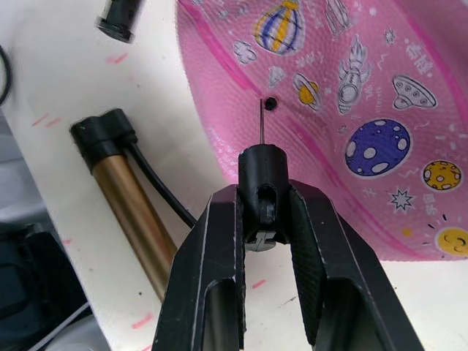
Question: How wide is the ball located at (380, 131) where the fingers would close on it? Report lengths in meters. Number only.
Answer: 0.025

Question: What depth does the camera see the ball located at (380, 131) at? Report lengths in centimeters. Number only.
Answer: 11.2

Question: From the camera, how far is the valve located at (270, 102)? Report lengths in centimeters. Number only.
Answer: 12.9

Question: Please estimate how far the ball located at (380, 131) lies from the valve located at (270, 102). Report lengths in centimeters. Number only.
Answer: 4.7

